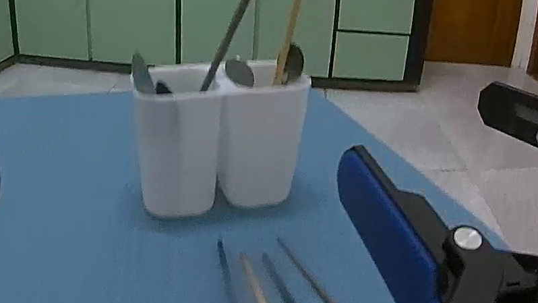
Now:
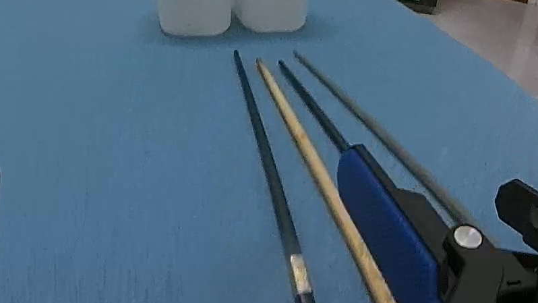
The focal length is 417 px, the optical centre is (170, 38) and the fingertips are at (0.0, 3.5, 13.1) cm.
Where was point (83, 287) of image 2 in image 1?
out of view
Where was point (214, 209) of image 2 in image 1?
out of view
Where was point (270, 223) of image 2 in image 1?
out of view
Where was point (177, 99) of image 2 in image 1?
out of view
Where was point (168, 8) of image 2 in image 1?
[152, 194]
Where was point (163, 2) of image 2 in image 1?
[147, 188]
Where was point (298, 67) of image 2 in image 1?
[281, 259]
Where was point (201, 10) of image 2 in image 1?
[185, 195]
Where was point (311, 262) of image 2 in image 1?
out of view
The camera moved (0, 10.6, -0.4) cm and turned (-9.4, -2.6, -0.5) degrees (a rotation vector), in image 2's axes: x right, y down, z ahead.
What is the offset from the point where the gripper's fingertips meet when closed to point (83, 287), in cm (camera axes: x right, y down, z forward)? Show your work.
Same point in image 1: out of view, so can't triangulate
Depth ~ 15.5 cm
Right of the camera ~ -3.8 cm
Down from the camera ~ 10.8 cm
From the fingertips = (right, down, depth) - fingertips = (-3.8, 10.8, 15.5) - (0.0, 3.5, 13.1) = (-3.8, 7.3, 2.4) cm
Between the fingers? no
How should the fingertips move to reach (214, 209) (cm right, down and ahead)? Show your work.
Same point in image 1: out of view, so can't triangulate
Depth ~ 19.8 cm
Right of the camera ~ 2.2 cm
Down from the camera ~ 8.7 cm
From the fingertips = (right, down, depth) - fingertips = (2.2, 8.7, 19.8) - (0.0, 3.5, 13.1) = (2.2, 5.2, 6.7) cm
Between the fingers? no
